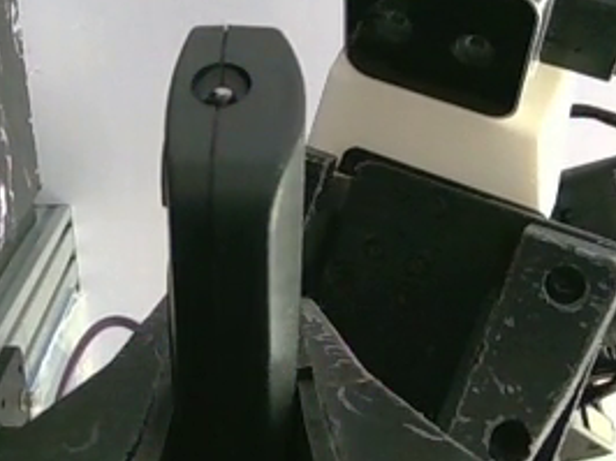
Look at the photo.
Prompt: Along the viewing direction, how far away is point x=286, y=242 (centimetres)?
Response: about 8.4cm

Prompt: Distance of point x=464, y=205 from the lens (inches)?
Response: about 7.8in

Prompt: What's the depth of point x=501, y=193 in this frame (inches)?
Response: about 8.2in

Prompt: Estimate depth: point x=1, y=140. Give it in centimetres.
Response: about 56.9cm

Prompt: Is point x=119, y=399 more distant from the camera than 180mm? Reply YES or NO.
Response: NO

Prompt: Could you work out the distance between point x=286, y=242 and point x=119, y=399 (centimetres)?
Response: about 2.8cm

